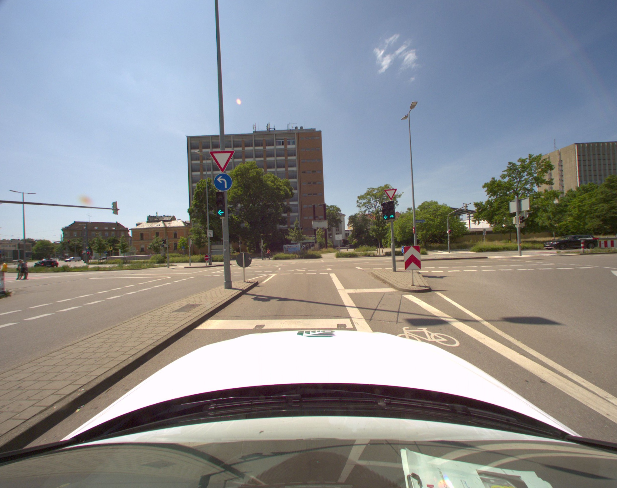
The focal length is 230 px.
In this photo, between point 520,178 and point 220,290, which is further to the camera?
point 520,178

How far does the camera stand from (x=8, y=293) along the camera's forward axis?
1028 cm

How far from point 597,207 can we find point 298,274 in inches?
2171

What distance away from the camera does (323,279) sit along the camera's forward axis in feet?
31.9

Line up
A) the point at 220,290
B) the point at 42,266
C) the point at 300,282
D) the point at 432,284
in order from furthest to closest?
the point at 42,266 → the point at 300,282 → the point at 432,284 → the point at 220,290

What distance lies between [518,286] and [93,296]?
47.5 ft

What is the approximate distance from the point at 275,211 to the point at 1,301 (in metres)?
41.8

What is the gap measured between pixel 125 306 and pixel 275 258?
29.9 metres

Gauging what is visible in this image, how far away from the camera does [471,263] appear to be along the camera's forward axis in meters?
13.6

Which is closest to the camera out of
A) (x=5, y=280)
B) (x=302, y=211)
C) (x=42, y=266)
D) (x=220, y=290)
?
(x=220, y=290)

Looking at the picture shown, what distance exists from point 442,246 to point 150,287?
1593 inches

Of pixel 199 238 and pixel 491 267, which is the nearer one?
pixel 491 267

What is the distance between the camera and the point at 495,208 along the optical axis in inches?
1569

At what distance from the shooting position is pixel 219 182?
7.66 m

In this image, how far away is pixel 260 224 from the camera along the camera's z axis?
47.0 m

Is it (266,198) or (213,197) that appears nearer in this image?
(266,198)

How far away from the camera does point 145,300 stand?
6.87 meters

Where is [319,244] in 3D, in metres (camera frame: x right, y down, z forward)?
(1.39, 0.44, 48.46)

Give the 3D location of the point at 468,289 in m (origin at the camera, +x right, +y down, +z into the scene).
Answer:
(4.75, 1.40, 7.04)

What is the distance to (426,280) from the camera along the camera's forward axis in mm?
8787

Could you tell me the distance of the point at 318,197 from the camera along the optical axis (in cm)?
7360

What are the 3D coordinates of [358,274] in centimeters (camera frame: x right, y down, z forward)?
(215, 147, 1085)

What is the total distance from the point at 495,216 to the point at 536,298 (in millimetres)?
42619
